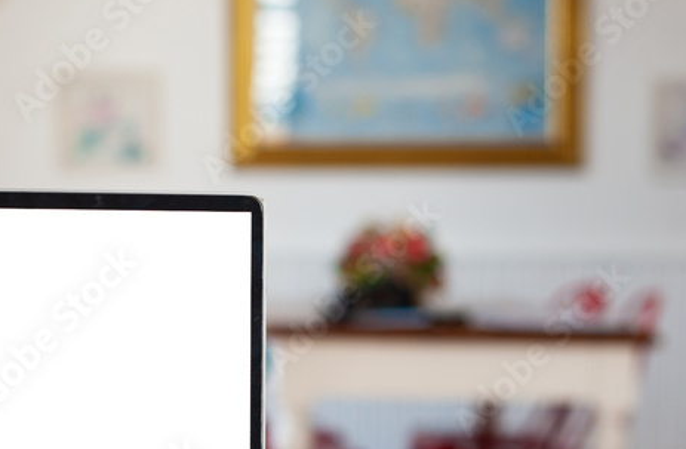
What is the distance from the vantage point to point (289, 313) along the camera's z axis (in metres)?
3.27

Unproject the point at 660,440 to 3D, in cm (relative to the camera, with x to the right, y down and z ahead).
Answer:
(128, 89, 504)

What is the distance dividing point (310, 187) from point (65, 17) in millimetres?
1206

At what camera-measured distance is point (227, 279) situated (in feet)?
2.77

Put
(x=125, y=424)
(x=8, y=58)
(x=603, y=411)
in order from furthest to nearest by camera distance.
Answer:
(x=8, y=58) > (x=603, y=411) > (x=125, y=424)

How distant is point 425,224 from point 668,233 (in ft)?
3.23

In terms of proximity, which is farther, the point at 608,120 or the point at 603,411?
the point at 608,120

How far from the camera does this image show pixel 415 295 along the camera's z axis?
11.4ft

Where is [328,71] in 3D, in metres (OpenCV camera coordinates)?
(-0.07, -0.61, 4.90)

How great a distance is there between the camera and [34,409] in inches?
31.9

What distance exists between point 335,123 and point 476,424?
1429 millimetres

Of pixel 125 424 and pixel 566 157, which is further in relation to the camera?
pixel 566 157

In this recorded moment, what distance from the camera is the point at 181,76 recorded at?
4.86 metres

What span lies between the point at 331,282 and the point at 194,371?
4.06 meters

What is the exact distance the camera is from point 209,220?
847mm

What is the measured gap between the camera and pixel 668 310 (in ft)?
16.5

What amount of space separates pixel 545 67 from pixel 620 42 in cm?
32

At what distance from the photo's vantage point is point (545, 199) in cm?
501

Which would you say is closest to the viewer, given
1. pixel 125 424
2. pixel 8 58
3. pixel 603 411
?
pixel 125 424

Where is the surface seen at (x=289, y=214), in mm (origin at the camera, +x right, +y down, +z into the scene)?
(-217, -41, 4877)

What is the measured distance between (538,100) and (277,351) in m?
2.22

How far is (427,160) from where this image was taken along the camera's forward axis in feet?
16.2

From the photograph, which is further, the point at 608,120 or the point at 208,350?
the point at 608,120
